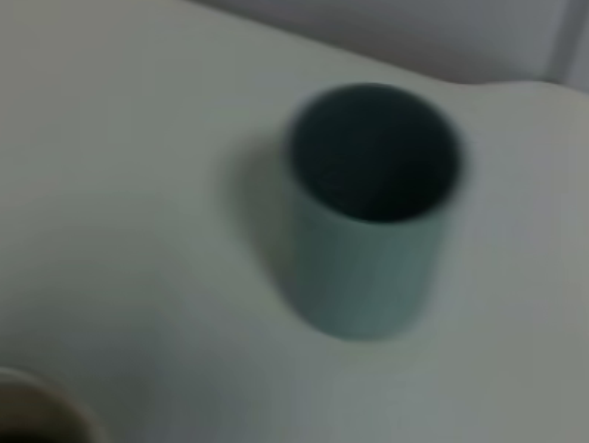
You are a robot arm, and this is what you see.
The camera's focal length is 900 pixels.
(1) How far back from the lens is the spot at <157, 8>?
A) 39.3 centimetres
B) 55.1 centimetres
Solution: B
(2) Can you tell me which is farther away, the spot at <197, 58> or the spot at <65, 418>?
A) the spot at <197, 58>
B) the spot at <65, 418>
Solution: A
(3) Compared with the spot at <409, 135>, is the spot at <136, 18> farther from the camera?
A) Yes
B) No
Solution: A
